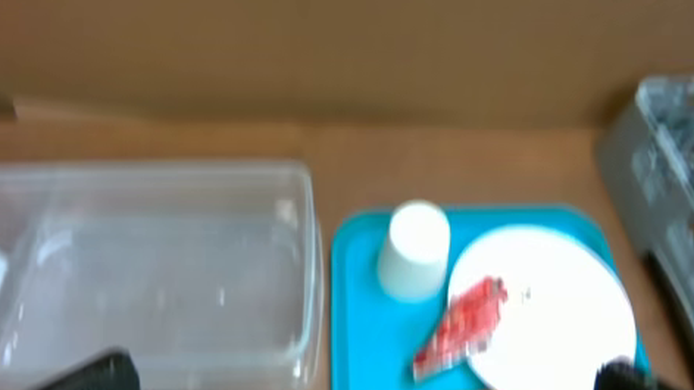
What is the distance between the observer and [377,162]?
594 mm

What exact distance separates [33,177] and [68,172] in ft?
0.10

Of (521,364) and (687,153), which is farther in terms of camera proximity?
(687,153)

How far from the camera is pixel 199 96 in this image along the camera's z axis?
61.6cm

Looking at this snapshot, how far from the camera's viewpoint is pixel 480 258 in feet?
1.64

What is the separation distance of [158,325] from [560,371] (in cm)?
39.1

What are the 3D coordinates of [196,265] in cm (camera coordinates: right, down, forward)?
(-15.9, 7.5, 51.0)

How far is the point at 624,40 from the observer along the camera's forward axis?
0.52 metres

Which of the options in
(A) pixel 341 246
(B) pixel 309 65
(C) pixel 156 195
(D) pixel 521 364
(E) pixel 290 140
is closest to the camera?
(D) pixel 521 364

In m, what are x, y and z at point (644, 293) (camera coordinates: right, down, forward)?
(0.322, 0.106, 0.496)

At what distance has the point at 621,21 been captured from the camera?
498 mm

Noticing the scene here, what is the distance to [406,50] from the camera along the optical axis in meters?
0.54

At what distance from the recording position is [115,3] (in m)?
0.52

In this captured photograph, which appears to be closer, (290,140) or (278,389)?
(278,389)

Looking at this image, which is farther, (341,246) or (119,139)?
(119,139)

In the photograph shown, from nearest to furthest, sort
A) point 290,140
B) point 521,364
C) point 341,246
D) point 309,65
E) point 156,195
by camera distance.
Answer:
point 521,364
point 156,195
point 341,246
point 309,65
point 290,140

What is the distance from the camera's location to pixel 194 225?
53.7 cm

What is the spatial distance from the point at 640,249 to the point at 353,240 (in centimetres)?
32.2

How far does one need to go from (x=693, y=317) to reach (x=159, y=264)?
540mm

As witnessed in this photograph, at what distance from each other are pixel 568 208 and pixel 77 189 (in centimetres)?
51.6

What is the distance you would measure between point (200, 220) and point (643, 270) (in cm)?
49.5

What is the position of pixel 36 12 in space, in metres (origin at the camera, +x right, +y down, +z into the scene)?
(-0.338, -0.198, 0.536)

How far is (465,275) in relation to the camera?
0.49 meters
